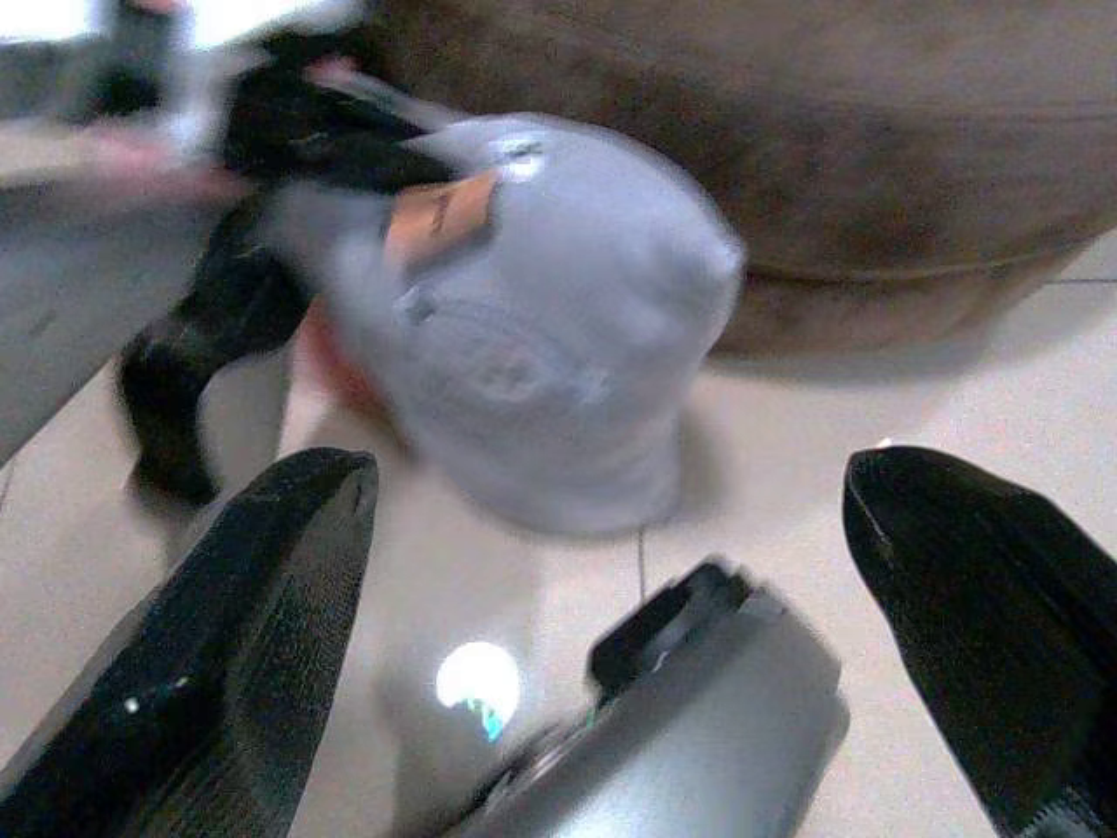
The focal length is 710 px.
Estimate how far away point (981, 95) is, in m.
0.355
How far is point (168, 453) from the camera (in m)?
0.388
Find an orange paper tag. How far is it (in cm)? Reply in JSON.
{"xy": [440, 217], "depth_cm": 31.1}
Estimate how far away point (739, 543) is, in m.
0.578
